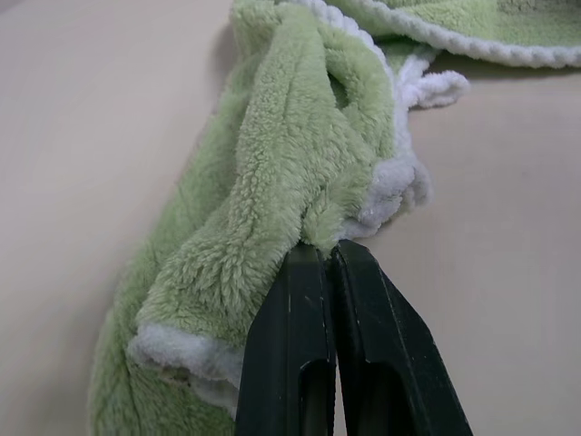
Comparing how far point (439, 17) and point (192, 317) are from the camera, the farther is point (439, 17).
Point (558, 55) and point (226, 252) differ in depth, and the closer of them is point (226, 252).
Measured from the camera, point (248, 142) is 10.0 centimeters away.
